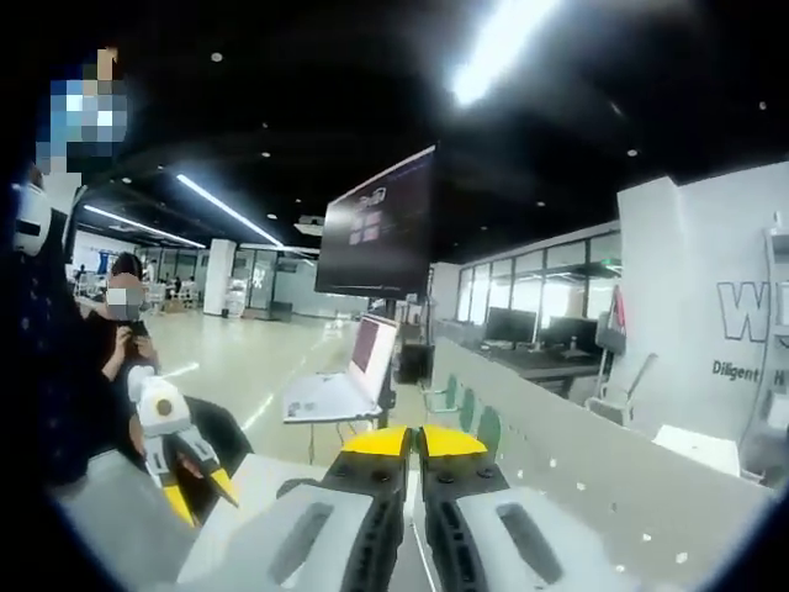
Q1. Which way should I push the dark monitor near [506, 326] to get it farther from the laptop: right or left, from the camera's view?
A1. right

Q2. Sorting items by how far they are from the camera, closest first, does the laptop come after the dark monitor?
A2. no

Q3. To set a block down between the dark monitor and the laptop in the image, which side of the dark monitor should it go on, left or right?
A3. left

